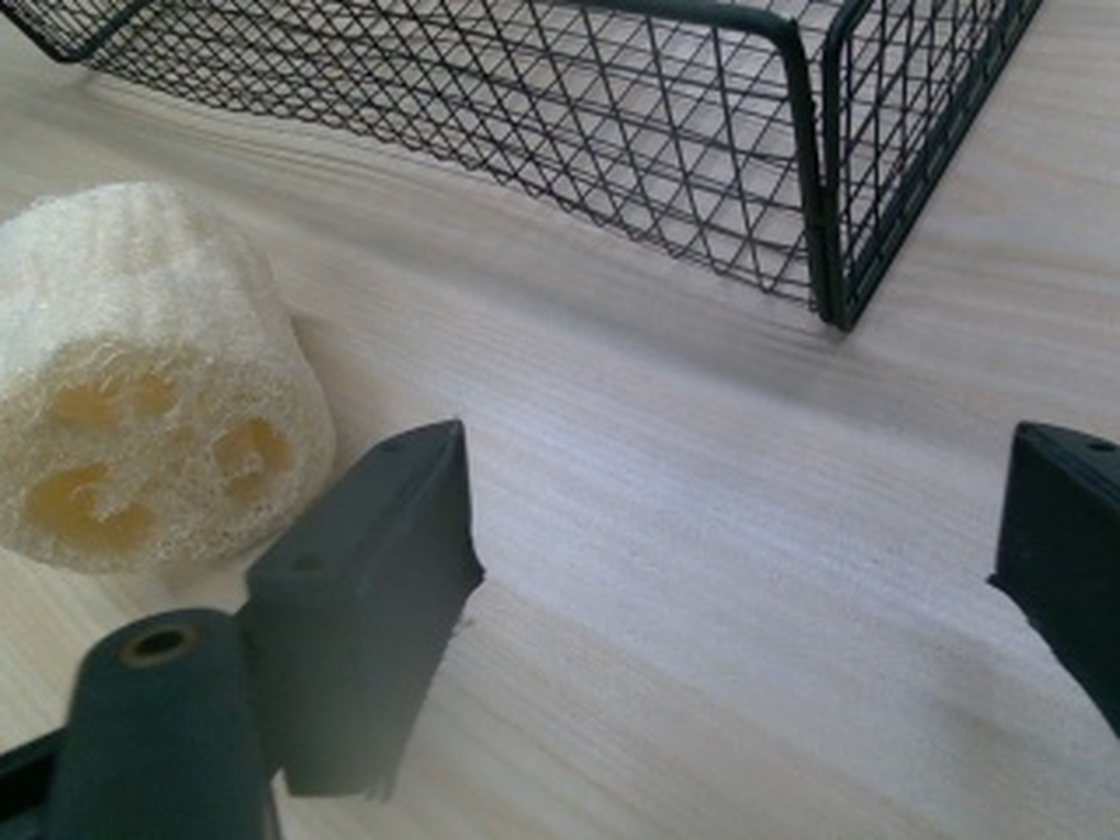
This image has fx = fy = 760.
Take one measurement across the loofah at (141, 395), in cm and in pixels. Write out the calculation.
Real size ~ 9.2 cm
Opposite edges: (141, 183), (141, 568)
Size in the image = 568 - 183 = 385 px
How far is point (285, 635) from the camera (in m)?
0.065
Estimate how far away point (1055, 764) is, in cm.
12.4
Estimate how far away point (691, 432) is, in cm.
17.1
